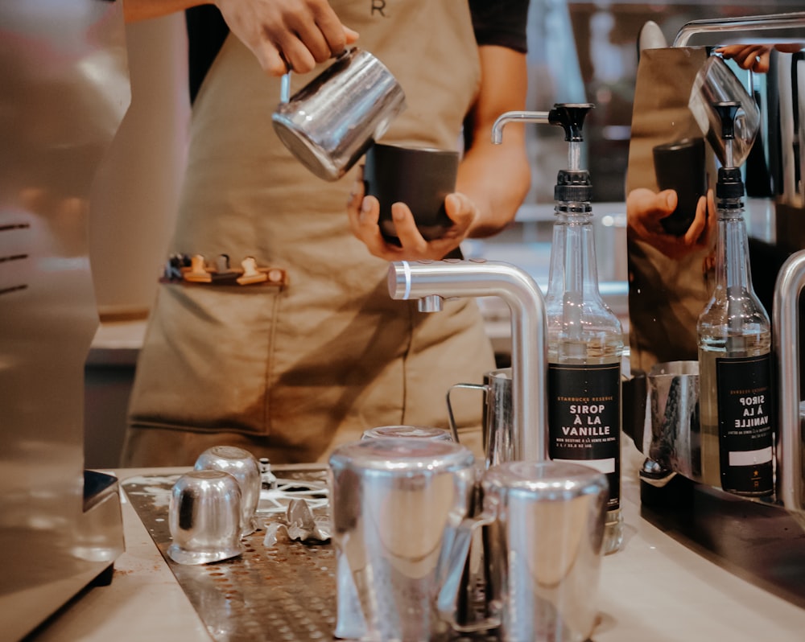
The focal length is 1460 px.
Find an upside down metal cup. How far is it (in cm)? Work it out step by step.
Position in the image: (204, 517)
Edges: (200, 563), (210, 471)
Size in the image = √((210 − 200)² + (563 − 471)²) = 93 px
Real size ≈ 7.0 cm
Distance = focal length × real size ÷ size in the image = 1460 × 7.0 ÷ 93 = 109.9 cm
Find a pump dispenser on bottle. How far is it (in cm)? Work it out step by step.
Position in the image: (579, 328)
Edges: (559, 106), (604, 550)
Size in the image = √((604 − 559)² + (550 − 106)²) = 446 px
Real size ≈ 33.5 cm
Distance = focal length × real size ÷ size in the image = 1460 × 33.5 ÷ 446 = 109.7 cm
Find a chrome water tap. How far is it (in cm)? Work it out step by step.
Position in the image: (522, 330)
Edges: (446, 259), (547, 457)
Size in the image = √((547 − 446)² + (457 − 259)²) = 222 px
Real size ≈ 16.0 cm
Distance = focal length × real size ÷ size in the image = 1460 × 16.0 ÷ 222 = 105.2 cm
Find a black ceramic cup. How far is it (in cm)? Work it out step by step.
Position in the image: (411, 185)
Edges: (371, 146), (452, 224)
Size in the image = √((452 − 371)² + (224 − 146)²) = 112 px
Real size ≈ 10.8 cm
Distance = focal length × real size ÷ size in the image = 1460 × 10.8 ÷ 112 = 140.8 cm
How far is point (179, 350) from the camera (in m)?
1.752
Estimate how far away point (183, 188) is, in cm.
180.2
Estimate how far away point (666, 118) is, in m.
1.267
